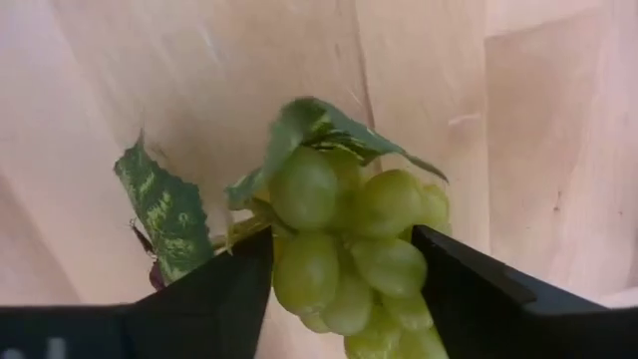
**Question:** If you stretched a string from the spot at (471,171) straight to the spot at (223,16), how long would it be?
**Answer:** 11 centimetres

**Question:** what depth is the spot at (223,16) at
**Answer:** 10 centimetres

**Question:** What distance separates the spot at (172,111) from the spot at (135,20)?
**Answer:** 3 centimetres

**Question:** Estimate the camera's range to the spot at (418,164).
**Answer:** 13 centimetres

**Question:** Would you say the spot at (471,171) sits under 31 centimetres away from the camera? True or false?
**Answer:** True

**Question:** Distance from the spot at (311,297) to the spot at (418,164)?
**Answer:** 7 centimetres

**Question:** Camera distance of the spot at (311,297)?
**Answer:** 9 centimetres

**Question:** how far away is the spot at (172,111) from the camera in this shot
**Answer:** 11 centimetres

